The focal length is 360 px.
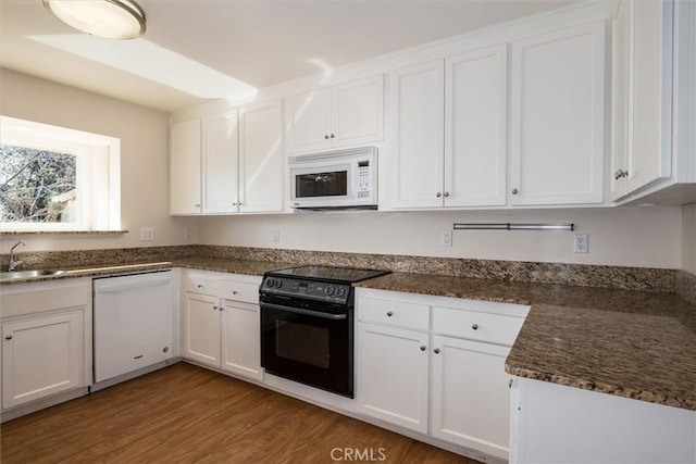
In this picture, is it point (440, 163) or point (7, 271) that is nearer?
point (440, 163)

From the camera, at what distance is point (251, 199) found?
9.81 feet

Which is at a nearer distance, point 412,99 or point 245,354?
point 412,99

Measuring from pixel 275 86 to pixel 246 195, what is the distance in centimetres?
91

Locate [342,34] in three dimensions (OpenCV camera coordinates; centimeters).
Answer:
(-3, -116, 208)

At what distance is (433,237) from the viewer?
251 cm

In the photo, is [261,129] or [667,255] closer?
[667,255]

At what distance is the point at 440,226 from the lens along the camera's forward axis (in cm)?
248

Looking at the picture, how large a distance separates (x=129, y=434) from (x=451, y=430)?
1849 mm

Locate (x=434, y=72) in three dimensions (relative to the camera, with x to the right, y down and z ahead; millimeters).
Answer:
(525, -970, 2162)

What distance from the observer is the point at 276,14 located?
1888mm

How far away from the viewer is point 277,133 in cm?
282

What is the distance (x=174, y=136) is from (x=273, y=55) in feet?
5.65

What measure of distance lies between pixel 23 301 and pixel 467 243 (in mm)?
2839

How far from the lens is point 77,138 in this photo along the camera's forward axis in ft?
9.95

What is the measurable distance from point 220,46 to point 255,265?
1.66 metres

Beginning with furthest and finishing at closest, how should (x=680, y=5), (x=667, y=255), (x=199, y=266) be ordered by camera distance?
(x=199, y=266) → (x=667, y=255) → (x=680, y=5)

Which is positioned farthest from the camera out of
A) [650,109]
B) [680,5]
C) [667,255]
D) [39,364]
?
[39,364]

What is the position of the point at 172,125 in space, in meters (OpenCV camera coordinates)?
(-1.76, -1.07, 3.57)

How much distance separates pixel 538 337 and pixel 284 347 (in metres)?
1.76

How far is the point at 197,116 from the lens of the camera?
337 cm

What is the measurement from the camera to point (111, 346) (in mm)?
2645

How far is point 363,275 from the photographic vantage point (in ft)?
7.91
